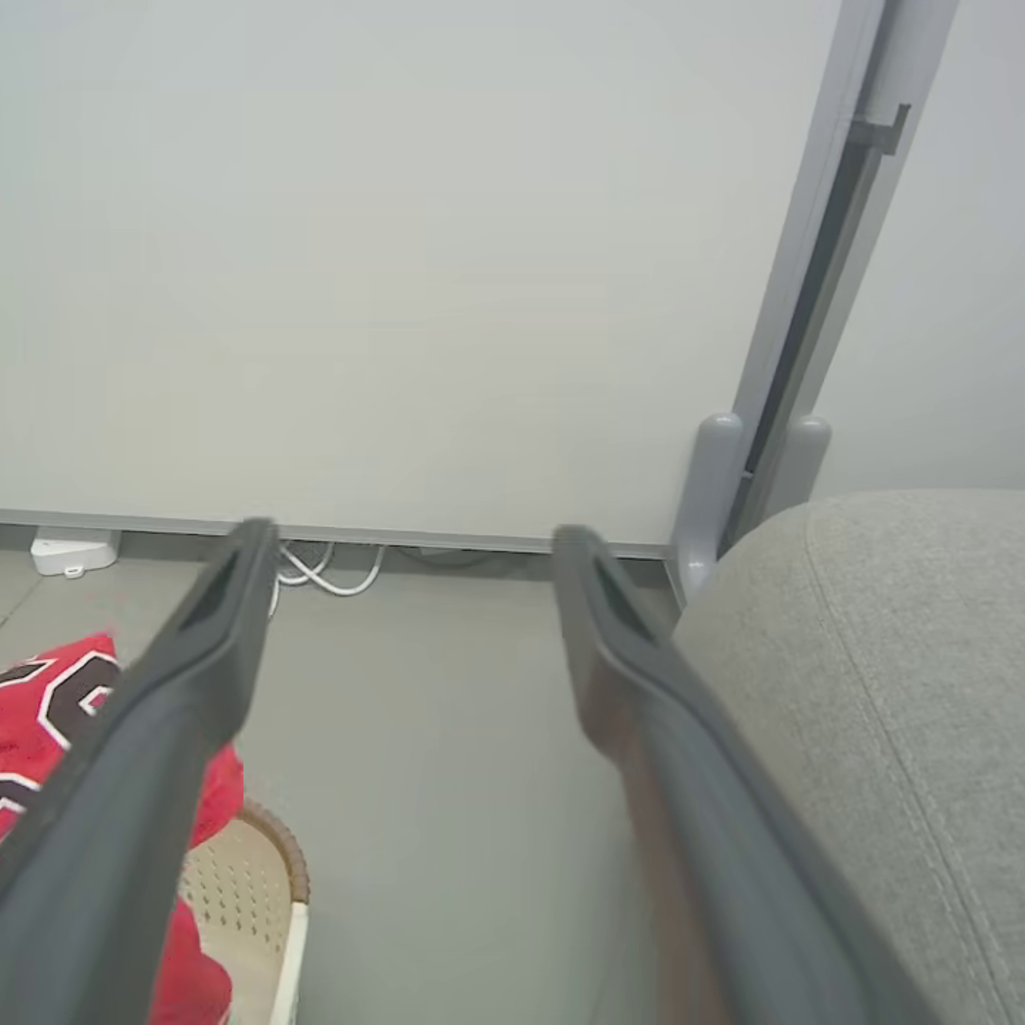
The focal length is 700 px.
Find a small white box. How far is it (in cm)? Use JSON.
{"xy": [74, 550], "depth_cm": 82.4}
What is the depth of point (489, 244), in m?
0.576
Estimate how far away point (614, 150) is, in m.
0.525
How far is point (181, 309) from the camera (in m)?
0.636
